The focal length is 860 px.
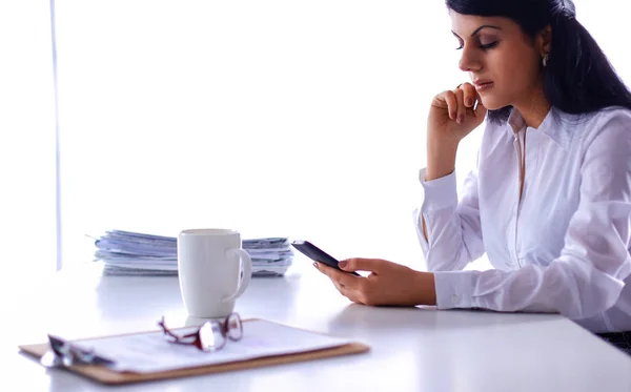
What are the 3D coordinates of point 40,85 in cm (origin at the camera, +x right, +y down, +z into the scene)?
(-105, -42, 329)

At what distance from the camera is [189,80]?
3.34m

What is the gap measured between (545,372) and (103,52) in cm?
272

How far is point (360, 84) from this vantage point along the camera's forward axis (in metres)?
3.40

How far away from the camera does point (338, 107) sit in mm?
3398

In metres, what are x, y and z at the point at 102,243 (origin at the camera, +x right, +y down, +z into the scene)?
(-0.41, 0.09, 1.67)

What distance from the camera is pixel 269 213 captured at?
3.44 metres

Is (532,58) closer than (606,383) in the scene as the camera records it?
No

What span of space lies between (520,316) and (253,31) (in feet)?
7.50

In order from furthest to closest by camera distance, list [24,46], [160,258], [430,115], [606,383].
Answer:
[24,46]
[430,115]
[160,258]
[606,383]

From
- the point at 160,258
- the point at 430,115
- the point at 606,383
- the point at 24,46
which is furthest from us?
the point at 24,46

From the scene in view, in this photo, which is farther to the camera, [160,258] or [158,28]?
[158,28]

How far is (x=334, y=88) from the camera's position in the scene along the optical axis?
3.40 metres

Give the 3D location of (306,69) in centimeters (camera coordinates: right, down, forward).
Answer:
(-3, -49, 337)

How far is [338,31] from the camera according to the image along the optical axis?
3.37 metres

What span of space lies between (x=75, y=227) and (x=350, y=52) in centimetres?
128

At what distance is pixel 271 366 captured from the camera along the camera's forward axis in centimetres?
92

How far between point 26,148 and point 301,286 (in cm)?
205

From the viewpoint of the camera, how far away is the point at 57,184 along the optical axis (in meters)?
3.38

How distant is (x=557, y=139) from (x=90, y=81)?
209 centimetres

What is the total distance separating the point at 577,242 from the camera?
145cm

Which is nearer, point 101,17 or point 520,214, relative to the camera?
point 520,214

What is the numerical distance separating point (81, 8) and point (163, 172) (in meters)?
0.70
